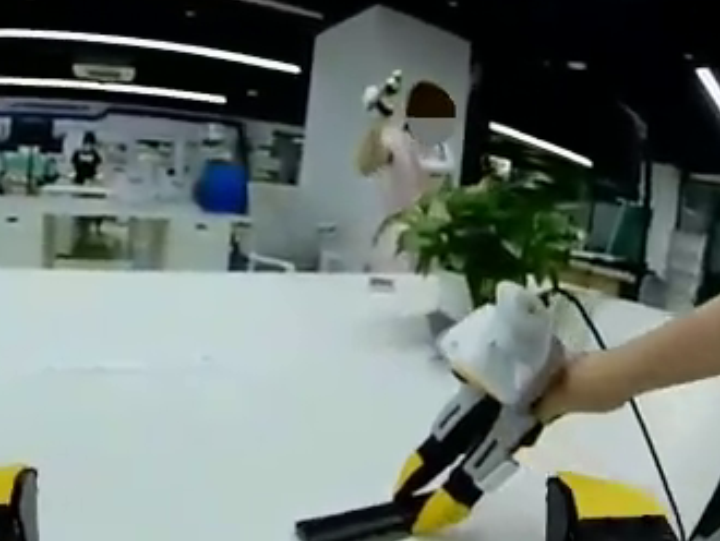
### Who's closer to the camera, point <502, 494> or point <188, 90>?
point <502, 494>

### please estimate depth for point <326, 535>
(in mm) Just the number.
309

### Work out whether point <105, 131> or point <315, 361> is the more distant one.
point <105, 131>

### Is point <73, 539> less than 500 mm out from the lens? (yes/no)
Yes.

